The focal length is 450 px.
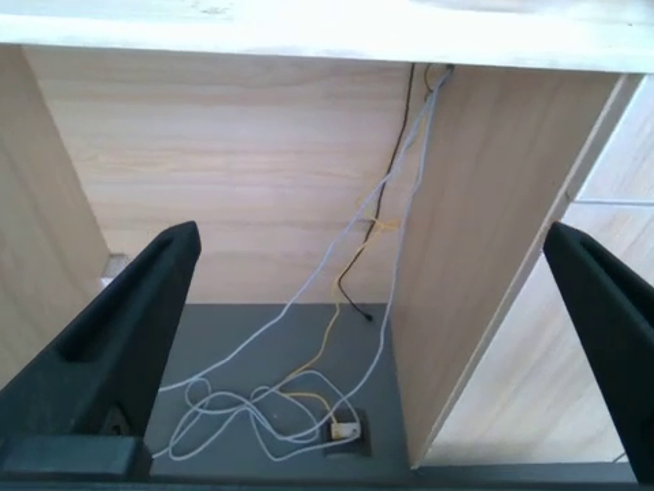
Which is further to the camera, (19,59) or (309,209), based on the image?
(309,209)

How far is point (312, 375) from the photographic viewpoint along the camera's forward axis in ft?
4.141

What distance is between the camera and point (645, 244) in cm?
50.2

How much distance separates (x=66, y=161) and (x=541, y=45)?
3.287 ft

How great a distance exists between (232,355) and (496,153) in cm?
93.9

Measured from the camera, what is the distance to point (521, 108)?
1.898 feet

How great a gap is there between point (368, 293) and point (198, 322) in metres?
0.514

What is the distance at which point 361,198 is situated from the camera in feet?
3.732

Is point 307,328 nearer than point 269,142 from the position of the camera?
No

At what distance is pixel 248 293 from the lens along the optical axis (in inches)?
54.63

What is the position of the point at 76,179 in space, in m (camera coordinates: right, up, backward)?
(-0.570, 0.151, -1.075)

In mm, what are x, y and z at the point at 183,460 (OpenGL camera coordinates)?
(-346, -521, -1117)

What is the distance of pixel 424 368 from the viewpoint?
100.3 cm

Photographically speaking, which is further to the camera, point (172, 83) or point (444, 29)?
point (172, 83)

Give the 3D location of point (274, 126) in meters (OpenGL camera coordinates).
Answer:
(-0.110, 0.256, -0.998)

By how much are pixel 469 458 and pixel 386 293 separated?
52.4 centimetres

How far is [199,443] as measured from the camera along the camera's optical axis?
114.3cm

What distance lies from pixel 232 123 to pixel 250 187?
0.172 metres

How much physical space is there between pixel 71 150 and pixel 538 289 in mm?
983

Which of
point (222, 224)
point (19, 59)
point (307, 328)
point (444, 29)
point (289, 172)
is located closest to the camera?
point (444, 29)

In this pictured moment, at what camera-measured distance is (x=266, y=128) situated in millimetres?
1003

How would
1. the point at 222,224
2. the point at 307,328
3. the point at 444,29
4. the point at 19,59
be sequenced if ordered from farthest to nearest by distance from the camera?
the point at 307,328
the point at 222,224
the point at 19,59
the point at 444,29

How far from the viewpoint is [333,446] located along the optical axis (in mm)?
1141
